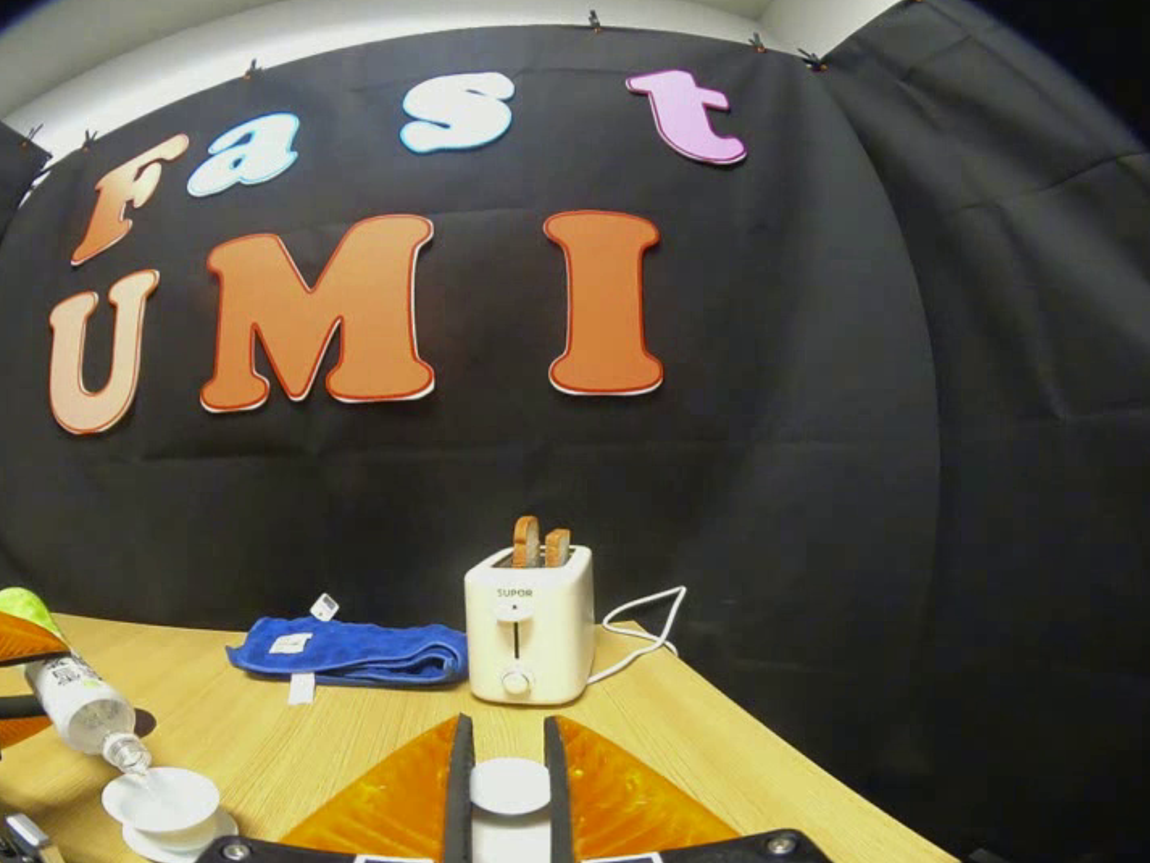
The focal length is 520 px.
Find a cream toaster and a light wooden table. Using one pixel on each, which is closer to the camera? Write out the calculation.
Cream toaster: pixel (528, 625), depth ≈ 47.8 cm
Light wooden table: pixel (304, 737), depth ≈ 41.9 cm
Comparison: 41.9 < 47.8
Closer: light wooden table
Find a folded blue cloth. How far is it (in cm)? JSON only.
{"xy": [350, 649], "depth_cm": 60.4}
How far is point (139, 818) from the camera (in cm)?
17.4
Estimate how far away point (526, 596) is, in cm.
47.7
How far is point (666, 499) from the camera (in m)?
0.672
